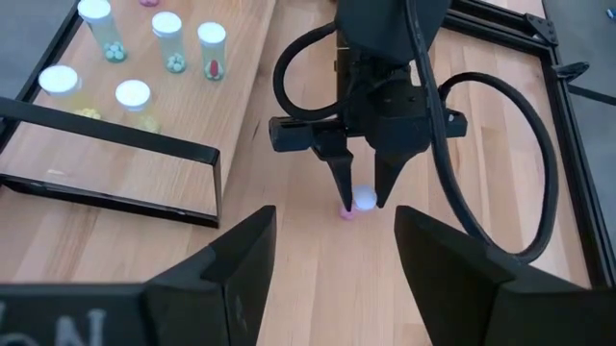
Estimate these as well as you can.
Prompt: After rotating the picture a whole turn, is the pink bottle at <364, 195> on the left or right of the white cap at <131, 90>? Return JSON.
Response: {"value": "right"}

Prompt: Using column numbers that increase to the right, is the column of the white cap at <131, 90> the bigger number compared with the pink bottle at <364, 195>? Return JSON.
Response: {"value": "no"}

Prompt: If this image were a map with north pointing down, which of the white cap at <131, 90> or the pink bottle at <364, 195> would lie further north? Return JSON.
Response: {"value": "the pink bottle"}

